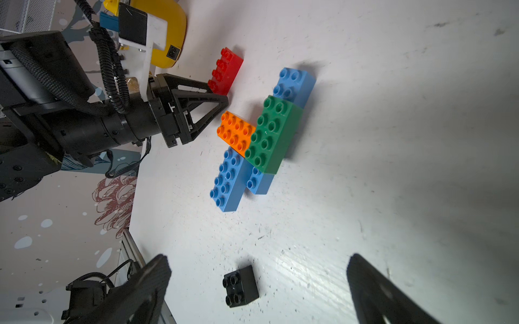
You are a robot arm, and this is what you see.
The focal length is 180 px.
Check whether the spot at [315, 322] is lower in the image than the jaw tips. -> Yes.
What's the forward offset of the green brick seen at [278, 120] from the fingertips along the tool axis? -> About 9.9 centimeters.
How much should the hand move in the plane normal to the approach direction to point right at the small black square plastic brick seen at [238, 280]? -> It's 2.2 centimeters left and 11.1 centimeters down in the gripper's frame.
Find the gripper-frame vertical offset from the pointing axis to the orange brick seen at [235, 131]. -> In the gripper frame, the vertical correction needed to align with the orange brick seen at [235, 131] is 2.3 centimeters up.
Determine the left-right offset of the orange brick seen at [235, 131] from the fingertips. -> Probably 2.7 centimeters left.
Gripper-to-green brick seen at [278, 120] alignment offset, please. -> Approximately 1.7 centimeters right and 4.4 centimeters up.
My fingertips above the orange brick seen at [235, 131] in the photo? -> No.
